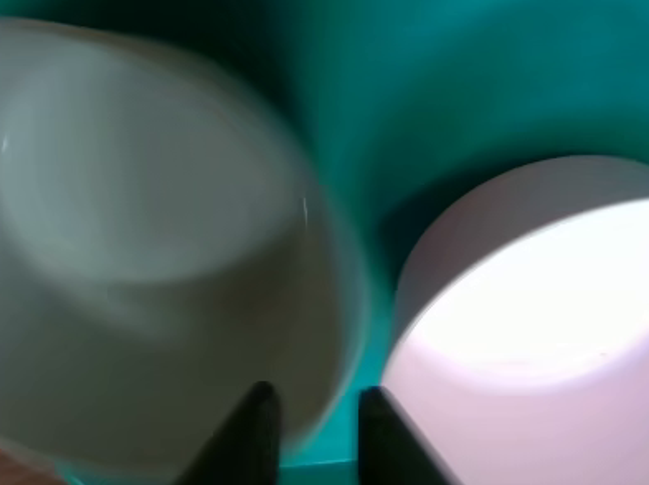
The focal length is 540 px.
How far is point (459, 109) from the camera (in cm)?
14.4
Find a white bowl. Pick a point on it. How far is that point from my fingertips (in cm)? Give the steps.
Where the fingertips would meet: pixel (315, 409), depth ≈ 9.5 cm
White bowl: pixel (85, 256), depth ≈ 15.8 cm
Ahead = object depth − fingertip depth = 15.8 − 9.5 = 6.3 cm
Right of the fingertips ≈ -6.9 cm
Down from the fingertips ≈ -2.3 cm
Distance = √(ahead² + right² + down²) = √(6.3² + (-6.9)² + (-2.3)²) = 9.6 cm
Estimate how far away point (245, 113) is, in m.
0.143
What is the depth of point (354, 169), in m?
0.154
